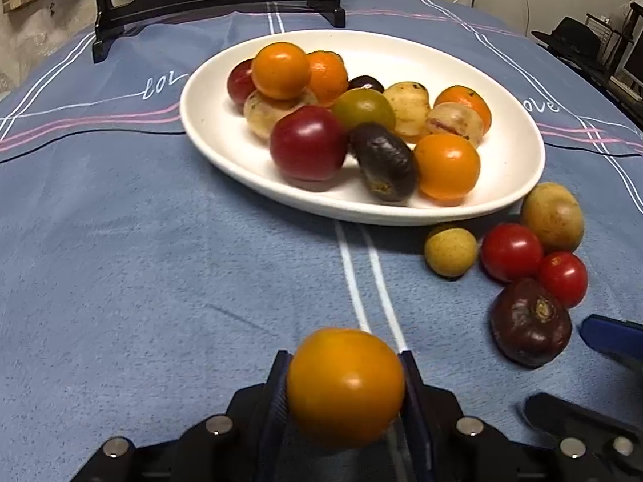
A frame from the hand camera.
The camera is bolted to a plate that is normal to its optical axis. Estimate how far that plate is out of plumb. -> Around 51°.
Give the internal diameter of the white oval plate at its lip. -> Around 10 inches.
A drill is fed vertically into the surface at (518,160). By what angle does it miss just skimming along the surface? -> Around 40°.
